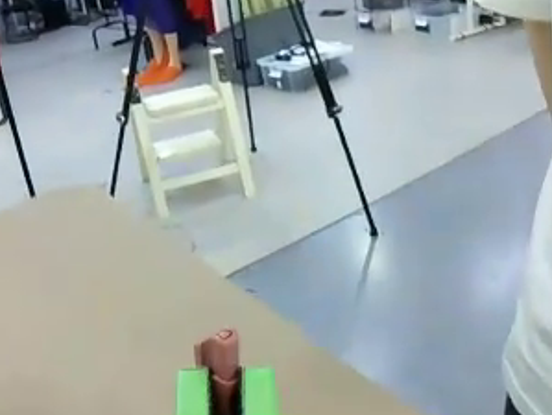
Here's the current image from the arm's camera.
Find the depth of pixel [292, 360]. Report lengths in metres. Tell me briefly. The z-distance from the camera to pixel [292, 360] is 0.522 metres.
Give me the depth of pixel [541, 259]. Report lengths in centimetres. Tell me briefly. Pixel [541, 259] lies at roughly 55.5 centimetres from the camera.
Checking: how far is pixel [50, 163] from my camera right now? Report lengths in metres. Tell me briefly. Looking through the camera, pixel [50, 163] is about 3.378 metres away.
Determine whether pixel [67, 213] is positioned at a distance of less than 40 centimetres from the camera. no
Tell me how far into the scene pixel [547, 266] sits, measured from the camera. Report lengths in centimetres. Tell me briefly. Along the camera's viewing axis, pixel [547, 266] is 54.6 centimetres out.
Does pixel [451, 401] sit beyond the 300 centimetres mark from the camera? no
